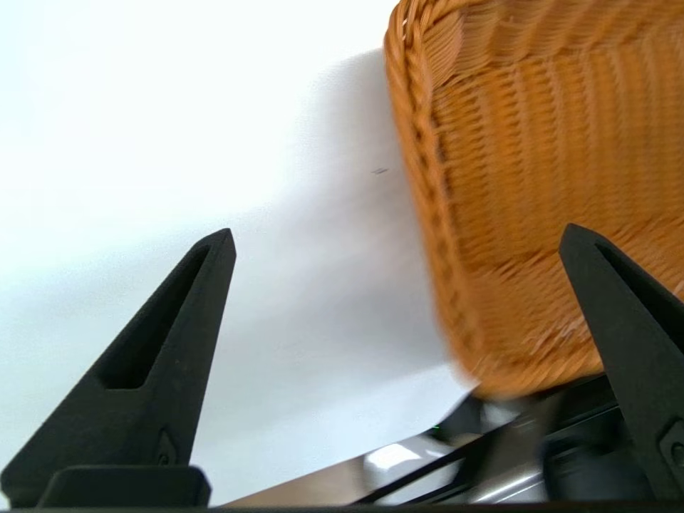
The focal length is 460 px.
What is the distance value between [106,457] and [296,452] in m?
0.276

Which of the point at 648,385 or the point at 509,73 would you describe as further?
the point at 509,73

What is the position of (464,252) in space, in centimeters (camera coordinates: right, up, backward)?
(7.8, 0.2, -28.7)

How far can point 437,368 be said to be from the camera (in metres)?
0.319

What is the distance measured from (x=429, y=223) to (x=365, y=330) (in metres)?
0.122

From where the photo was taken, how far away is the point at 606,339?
0.101 m

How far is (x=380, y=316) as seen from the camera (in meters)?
0.306

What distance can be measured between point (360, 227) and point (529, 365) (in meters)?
0.128

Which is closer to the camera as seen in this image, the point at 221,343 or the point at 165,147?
the point at 165,147

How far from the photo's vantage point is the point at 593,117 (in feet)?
0.904

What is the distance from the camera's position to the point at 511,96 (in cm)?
27.0

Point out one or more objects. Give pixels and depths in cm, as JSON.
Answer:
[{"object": "white tabletop", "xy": [86, 143], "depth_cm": 26.4}, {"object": "orange-tan wicker basket", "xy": [591, 179], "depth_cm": 28.4}]

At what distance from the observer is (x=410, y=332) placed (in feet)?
1.020

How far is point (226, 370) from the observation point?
30.2 centimetres

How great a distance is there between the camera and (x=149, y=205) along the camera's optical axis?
27.5 centimetres

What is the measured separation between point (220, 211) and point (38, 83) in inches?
4.48

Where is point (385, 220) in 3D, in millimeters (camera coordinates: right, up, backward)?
(28, 23, -293)

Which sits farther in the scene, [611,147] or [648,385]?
[611,147]
